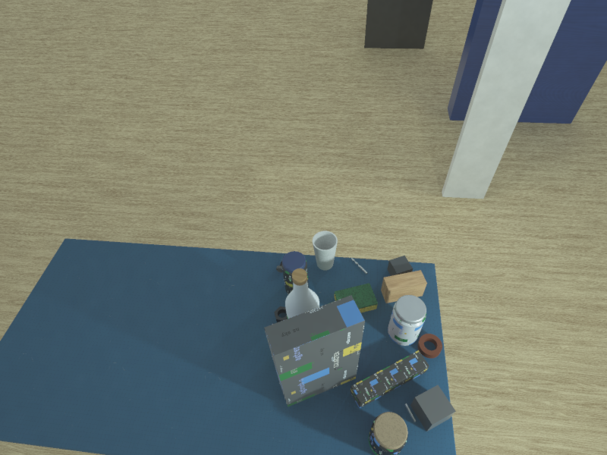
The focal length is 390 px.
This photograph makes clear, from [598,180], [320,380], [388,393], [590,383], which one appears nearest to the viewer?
[320,380]

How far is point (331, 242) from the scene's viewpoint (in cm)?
111.5

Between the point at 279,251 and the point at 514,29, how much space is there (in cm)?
146.9

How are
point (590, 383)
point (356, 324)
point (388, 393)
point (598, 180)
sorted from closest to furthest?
point (356, 324)
point (388, 393)
point (590, 383)
point (598, 180)

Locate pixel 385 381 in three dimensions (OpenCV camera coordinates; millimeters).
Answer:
(185, 351, 894)

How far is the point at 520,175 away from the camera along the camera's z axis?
2.445m

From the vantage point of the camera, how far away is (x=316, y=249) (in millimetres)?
1067

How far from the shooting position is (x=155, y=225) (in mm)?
2323

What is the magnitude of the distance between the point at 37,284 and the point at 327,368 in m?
0.909

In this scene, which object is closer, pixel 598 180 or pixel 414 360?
pixel 414 360

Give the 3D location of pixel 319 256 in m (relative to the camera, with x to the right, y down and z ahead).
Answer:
(0.045, 0.081, 1.087)

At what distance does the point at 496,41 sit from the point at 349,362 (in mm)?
1504

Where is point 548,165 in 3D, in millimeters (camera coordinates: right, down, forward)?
(1547, -391, 2489)

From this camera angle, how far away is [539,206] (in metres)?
2.277

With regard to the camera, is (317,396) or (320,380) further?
(317,396)

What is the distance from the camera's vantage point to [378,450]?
0.797 meters

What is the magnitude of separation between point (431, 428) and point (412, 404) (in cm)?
6.1

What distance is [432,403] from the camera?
0.845m

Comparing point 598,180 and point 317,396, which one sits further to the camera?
point 598,180

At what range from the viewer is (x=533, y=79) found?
1743 mm

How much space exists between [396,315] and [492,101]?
1.396m

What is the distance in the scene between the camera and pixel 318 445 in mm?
857

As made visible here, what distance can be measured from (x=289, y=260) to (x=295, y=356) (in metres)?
0.330
